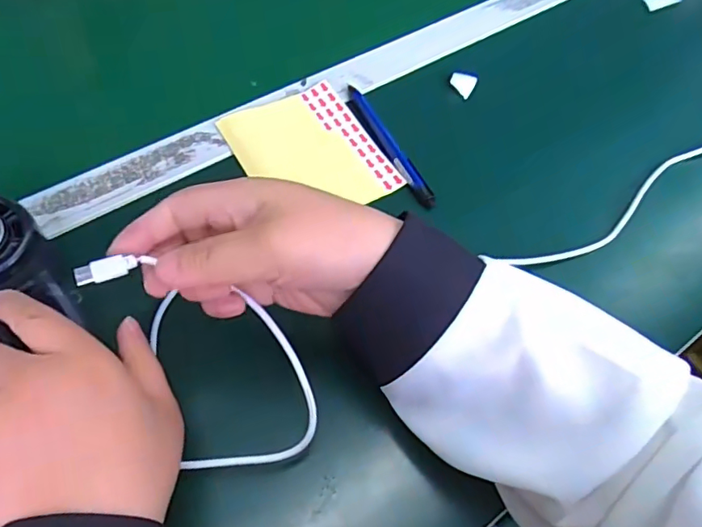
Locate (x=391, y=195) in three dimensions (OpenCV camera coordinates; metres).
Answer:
(0.030, -0.050, 0.396)

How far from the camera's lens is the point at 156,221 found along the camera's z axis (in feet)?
0.845

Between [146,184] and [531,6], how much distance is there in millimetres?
398

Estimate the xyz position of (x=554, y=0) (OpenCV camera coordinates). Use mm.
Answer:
(199, -258, 525)

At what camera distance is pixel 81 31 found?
76.5cm

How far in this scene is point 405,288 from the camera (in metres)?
0.261

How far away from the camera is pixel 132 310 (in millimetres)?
321

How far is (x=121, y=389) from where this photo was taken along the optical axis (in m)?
0.231

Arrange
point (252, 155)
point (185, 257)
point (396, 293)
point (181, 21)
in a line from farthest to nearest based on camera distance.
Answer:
point (181, 21)
point (252, 155)
point (396, 293)
point (185, 257)

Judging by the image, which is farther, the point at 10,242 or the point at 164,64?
the point at 164,64

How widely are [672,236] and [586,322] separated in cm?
21.7

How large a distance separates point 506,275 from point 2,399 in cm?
23.0

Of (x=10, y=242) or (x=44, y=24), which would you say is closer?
(x=10, y=242)

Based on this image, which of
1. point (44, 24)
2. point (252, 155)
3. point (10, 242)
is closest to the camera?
point (10, 242)

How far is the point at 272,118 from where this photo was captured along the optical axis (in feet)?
1.387

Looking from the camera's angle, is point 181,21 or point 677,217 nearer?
point 677,217

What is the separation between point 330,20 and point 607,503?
715mm

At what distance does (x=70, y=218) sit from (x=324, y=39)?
0.542 meters

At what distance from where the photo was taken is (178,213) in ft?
0.837

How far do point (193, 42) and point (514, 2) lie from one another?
0.506 metres

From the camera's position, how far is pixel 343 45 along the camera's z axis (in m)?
0.782

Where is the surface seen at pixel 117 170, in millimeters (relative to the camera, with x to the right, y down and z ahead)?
(-168, -67, 387)

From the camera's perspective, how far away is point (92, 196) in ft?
1.235
